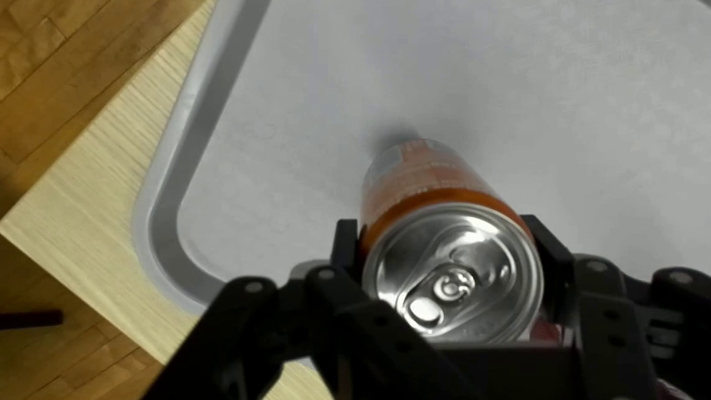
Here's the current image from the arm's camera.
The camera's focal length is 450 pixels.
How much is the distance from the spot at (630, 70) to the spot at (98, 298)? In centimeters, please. Roughly 34 cm.
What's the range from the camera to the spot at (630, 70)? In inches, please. Roughly 9 in.
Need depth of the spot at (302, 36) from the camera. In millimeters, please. Roughly 233 mm.
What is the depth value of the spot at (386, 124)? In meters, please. Roughly 0.25 m.
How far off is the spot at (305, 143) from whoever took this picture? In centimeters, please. Roughly 25 cm.
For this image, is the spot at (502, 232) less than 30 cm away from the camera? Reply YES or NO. YES.
